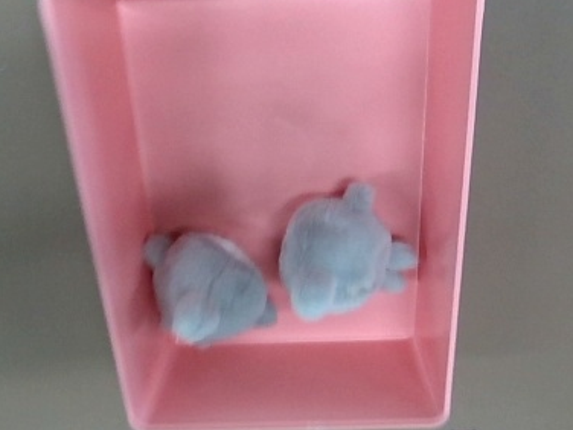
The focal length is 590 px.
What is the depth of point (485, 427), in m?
0.58
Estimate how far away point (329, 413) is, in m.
0.46
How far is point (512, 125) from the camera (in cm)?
44.6
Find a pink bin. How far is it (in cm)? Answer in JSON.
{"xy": [267, 89], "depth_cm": 43.4}
